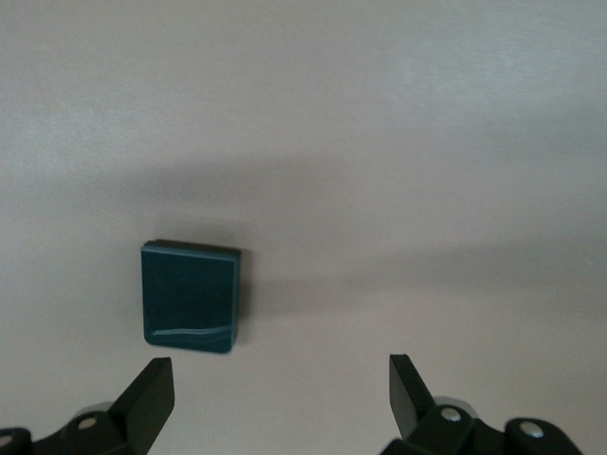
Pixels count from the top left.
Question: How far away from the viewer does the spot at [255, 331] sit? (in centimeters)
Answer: 29.4 centimeters.

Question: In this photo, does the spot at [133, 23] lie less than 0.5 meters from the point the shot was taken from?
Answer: Yes.

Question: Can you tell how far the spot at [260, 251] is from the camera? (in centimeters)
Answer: 27.5 centimeters.

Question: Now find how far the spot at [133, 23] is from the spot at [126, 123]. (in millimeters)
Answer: 65 millimeters.

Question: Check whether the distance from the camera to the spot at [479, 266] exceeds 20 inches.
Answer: No.

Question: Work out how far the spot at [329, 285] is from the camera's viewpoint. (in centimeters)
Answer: 27.8 centimeters.

